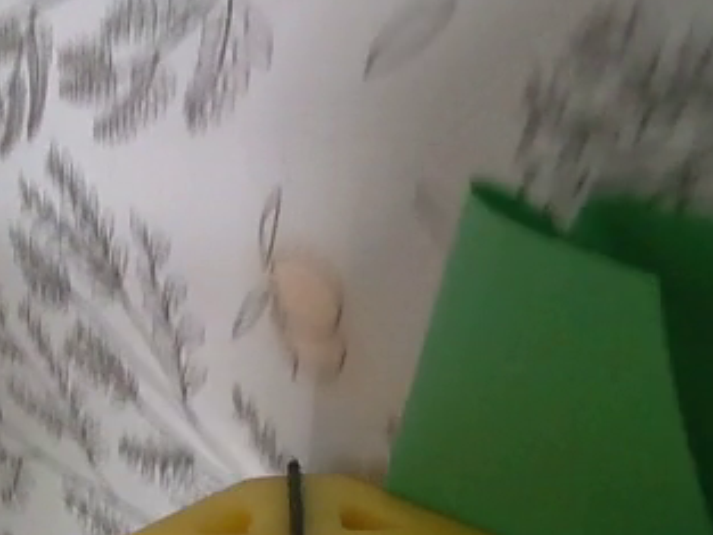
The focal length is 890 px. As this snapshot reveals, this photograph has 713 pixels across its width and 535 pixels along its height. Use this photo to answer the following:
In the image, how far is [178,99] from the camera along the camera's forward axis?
3.66 inches

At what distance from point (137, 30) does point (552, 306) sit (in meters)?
0.06

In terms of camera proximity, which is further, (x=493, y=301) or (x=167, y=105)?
(x=167, y=105)

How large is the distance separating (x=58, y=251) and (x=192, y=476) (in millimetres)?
36

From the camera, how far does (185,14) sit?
0.09m

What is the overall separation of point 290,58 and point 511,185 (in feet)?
0.08

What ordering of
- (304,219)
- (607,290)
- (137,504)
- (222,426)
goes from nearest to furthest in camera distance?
(607,290)
(304,219)
(222,426)
(137,504)

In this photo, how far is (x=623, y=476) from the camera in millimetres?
67

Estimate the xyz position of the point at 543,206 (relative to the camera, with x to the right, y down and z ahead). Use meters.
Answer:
(0.014, -0.005, 0.069)

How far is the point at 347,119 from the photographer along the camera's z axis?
0.258 feet

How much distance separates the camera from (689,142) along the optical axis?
6.0 cm

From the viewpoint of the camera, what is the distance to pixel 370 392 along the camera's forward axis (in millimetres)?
89

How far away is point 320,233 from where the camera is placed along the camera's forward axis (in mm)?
86

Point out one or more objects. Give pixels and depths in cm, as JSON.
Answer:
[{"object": "paper", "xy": [620, 408], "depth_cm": 6.6}]

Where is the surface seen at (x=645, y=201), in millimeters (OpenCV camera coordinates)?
(20, -5, 64)

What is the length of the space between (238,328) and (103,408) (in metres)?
0.04

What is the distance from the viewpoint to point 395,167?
0.08m

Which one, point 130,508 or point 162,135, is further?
point 130,508
